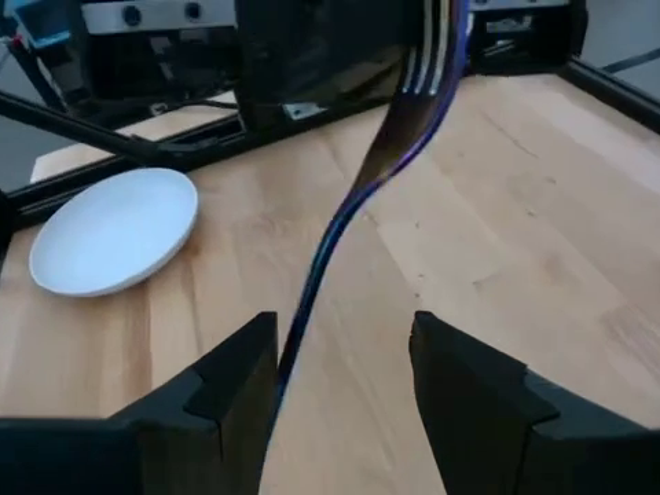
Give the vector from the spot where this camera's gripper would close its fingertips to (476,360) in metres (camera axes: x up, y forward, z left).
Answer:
(-0.001, -0.030, -0.022)

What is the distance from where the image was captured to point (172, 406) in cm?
5.9

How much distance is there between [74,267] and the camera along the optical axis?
1.530 feet

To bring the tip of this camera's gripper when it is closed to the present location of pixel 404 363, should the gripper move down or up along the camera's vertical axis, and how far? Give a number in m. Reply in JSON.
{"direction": "down", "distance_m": 0.068}

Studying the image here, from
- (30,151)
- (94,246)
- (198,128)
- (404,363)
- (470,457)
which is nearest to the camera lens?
(470,457)

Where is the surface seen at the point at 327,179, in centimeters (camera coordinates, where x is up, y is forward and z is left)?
(7.7, 50.8, 0.3)

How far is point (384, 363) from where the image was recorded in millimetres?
342

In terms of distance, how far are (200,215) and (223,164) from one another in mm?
95

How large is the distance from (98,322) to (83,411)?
0.093 metres

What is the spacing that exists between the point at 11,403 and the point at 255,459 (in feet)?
1.346

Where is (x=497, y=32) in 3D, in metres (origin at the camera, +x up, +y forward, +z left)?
(0.083, 0.176, -0.064)

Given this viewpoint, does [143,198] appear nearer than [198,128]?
Yes

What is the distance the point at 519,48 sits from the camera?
17.4cm

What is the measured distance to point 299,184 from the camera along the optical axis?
511 millimetres

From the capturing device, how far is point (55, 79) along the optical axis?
2.388 m

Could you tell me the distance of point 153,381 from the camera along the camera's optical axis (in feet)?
1.194

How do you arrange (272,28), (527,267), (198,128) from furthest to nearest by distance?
(198,128)
(527,267)
(272,28)

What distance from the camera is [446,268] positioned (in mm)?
393

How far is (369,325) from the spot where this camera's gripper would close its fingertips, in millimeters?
263

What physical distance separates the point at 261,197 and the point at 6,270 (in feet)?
1.044

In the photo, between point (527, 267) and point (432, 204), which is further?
point (432, 204)

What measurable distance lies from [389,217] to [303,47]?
344 millimetres

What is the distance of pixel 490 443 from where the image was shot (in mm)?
70

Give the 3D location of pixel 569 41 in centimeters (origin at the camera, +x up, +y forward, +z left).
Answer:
(7.5, 16.7, -8.7)

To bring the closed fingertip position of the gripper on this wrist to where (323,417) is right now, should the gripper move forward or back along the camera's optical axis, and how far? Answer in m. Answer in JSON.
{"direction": "forward", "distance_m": 0.211}

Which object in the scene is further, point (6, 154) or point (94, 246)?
point (6, 154)

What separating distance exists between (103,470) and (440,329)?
2.89 inches
